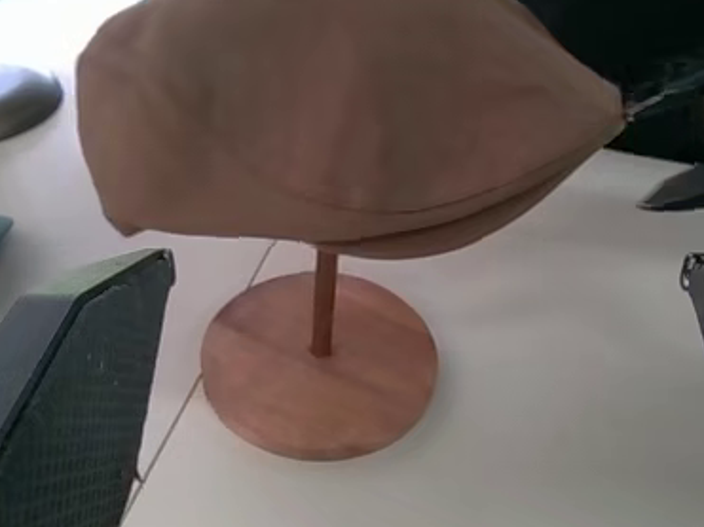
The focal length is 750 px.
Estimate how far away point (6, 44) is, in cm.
72.5
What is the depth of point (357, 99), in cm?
27.0
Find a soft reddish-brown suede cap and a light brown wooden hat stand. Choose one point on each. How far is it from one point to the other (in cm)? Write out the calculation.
Soft reddish-brown suede cap: pixel (325, 84), depth ≈ 27.2 cm
Light brown wooden hat stand: pixel (315, 359), depth ≈ 43.2 cm
Offset across the image ≈ 12.9 cm
Depth offset = 43.2 − 27.2 = 16.0 cm
Straight-line distance = √(offset across the image² + depth offset²) = √(12.9² + 16.0²) = 20.6 cm
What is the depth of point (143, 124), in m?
0.28
